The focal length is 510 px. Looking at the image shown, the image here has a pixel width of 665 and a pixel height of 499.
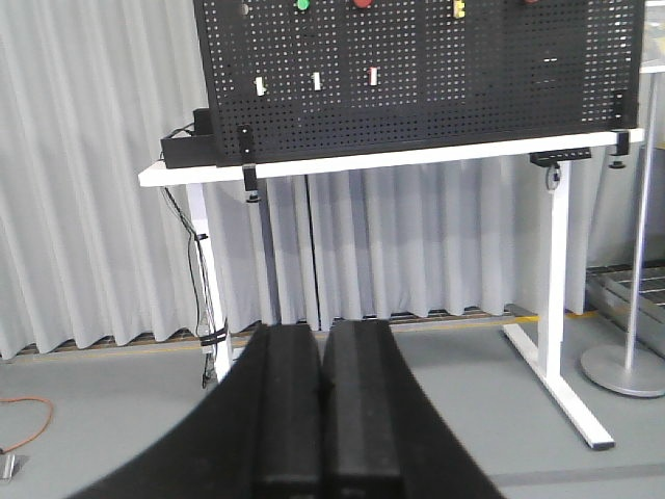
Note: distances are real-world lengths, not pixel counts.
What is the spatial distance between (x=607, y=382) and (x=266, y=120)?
1337mm

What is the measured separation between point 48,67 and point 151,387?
119.4 cm

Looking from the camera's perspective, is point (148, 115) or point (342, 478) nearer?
point (342, 478)

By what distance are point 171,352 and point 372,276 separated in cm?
85.3

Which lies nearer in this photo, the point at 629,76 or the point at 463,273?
the point at 629,76

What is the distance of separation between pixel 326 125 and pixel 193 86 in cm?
84.7

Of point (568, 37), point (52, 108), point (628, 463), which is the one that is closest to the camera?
point (568, 37)

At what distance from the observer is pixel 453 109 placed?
3.939 feet

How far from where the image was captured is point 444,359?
6.087 feet

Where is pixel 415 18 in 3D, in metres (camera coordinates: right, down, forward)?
(0.207, -0.464, 1.141)

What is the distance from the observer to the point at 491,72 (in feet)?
3.877

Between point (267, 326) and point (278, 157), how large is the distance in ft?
3.665

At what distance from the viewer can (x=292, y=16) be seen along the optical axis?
1127mm

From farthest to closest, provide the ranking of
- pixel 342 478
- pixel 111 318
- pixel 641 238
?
1. pixel 111 318
2. pixel 641 238
3. pixel 342 478

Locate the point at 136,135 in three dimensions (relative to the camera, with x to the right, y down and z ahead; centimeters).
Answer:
(-69.0, -34.2, 191.9)

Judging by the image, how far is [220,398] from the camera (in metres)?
0.085

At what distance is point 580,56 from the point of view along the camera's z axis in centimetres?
117.8

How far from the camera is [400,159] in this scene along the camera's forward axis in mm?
1187

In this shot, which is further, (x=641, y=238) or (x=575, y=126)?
(x=641, y=238)

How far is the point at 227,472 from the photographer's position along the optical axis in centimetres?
6.8

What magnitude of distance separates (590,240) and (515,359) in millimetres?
702

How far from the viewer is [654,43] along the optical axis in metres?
1.348

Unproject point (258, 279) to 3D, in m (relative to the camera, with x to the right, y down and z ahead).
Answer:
(-0.250, 0.206, 2.025)
